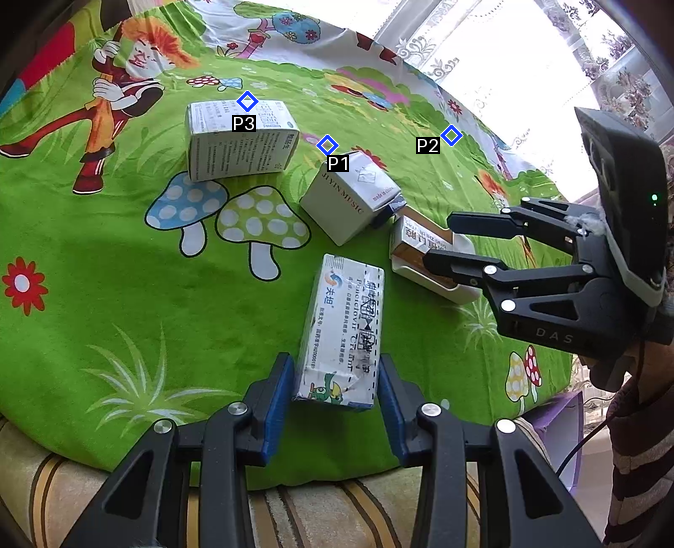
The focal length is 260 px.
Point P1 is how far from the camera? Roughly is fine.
21 centimetres
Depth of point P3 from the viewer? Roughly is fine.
13 centimetres
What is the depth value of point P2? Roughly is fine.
41 centimetres
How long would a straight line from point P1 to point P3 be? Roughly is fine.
9 centimetres
